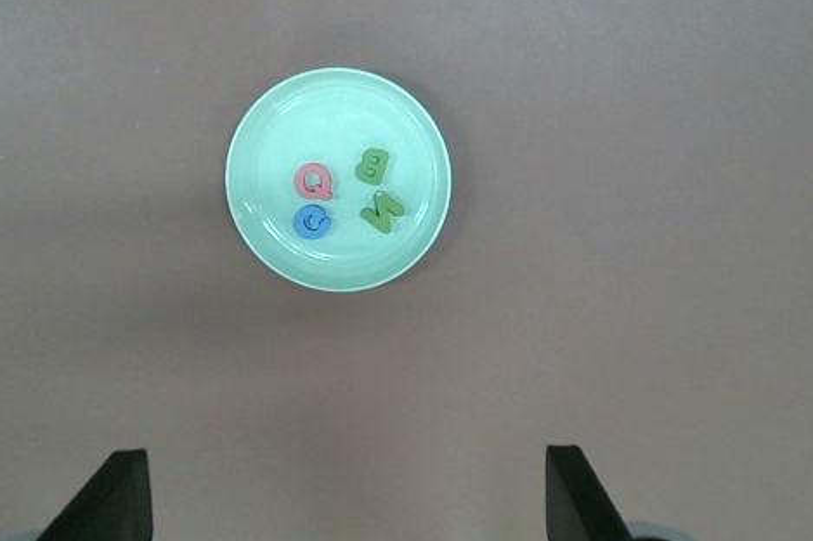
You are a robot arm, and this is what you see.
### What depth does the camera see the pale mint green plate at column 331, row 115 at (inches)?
23.6

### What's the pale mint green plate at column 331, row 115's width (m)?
0.198

